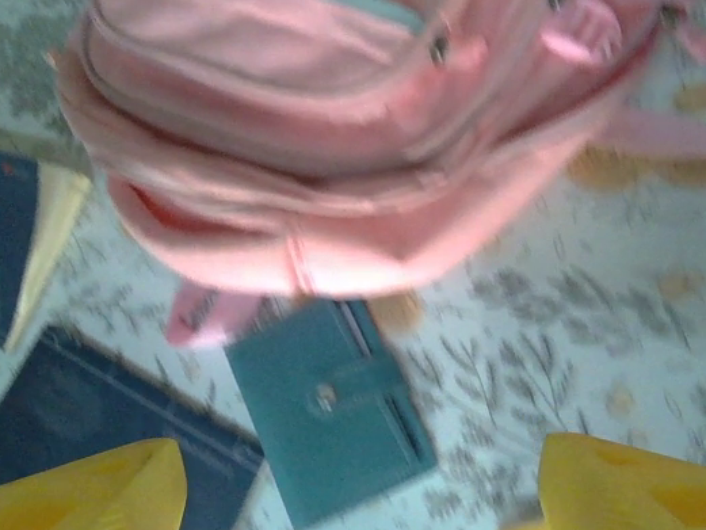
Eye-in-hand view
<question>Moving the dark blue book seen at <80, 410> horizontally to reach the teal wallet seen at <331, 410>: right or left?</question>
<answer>Right</answer>
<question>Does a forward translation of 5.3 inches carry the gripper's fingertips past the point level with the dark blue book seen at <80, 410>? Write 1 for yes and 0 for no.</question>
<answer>0</answer>
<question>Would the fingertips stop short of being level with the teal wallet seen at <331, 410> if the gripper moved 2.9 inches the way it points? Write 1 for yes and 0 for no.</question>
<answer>1</answer>
